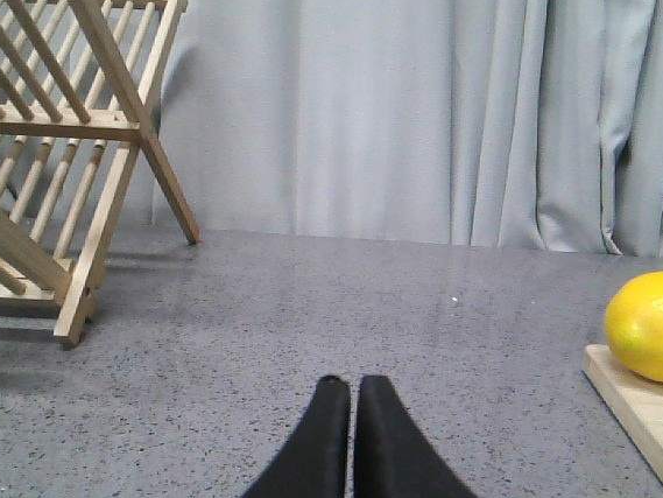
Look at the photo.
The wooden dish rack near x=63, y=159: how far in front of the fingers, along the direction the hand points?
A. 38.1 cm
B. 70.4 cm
A
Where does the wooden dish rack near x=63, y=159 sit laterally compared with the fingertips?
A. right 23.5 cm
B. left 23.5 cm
B
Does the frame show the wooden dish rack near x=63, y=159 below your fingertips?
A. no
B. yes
A
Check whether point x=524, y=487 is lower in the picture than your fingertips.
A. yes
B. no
A
